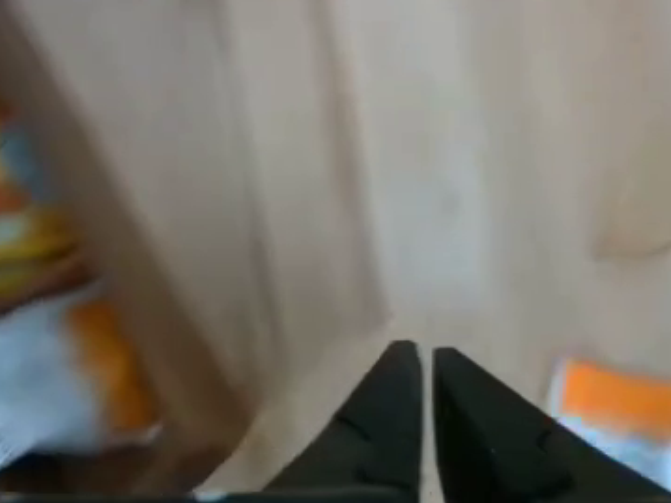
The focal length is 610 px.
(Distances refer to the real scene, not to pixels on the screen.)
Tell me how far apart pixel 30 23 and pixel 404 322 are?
0.20 metres

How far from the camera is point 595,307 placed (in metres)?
0.25

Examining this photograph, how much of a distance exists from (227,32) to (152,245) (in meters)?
0.09

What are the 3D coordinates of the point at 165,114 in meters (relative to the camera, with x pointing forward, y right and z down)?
(0.254, -0.069, -0.056)

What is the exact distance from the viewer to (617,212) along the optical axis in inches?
9.79

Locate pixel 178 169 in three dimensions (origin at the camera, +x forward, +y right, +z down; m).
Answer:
(0.253, -0.064, -0.033)

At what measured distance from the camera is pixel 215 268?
251mm

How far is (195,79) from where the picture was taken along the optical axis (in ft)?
0.83

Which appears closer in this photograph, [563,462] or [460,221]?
[563,462]

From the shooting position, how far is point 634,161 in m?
0.25

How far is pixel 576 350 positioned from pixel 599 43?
13.0cm

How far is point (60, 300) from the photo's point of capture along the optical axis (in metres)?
0.23

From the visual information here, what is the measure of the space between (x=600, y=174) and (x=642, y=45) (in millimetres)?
58

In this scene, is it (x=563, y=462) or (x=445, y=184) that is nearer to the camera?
(x=563, y=462)

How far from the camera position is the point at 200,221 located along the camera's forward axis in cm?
25.2

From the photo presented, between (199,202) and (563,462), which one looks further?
(199,202)

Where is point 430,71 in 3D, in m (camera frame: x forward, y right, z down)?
(0.252, 0.040, -0.075)

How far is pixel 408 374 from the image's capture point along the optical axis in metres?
0.09

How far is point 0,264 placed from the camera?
199 millimetres

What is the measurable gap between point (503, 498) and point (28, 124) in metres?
0.22

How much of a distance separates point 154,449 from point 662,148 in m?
0.24
